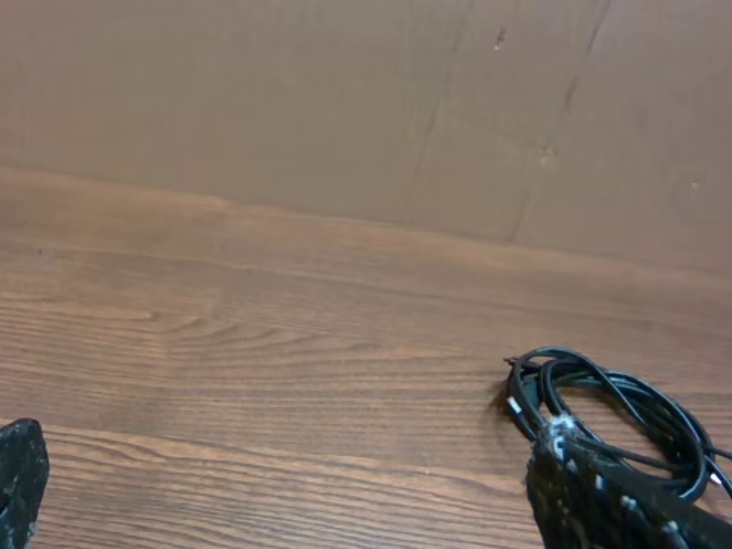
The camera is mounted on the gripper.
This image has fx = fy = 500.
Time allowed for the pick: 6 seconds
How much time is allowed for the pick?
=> The pick is allowed 6 seconds.
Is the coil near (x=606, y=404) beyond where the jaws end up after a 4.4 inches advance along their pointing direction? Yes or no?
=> Yes.
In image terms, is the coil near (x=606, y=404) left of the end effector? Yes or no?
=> No.
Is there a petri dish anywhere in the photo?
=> No, there is no petri dish in the photo.
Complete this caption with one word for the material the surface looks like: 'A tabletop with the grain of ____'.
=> Wood
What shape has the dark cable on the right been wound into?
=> It has been wound into a rough loop.
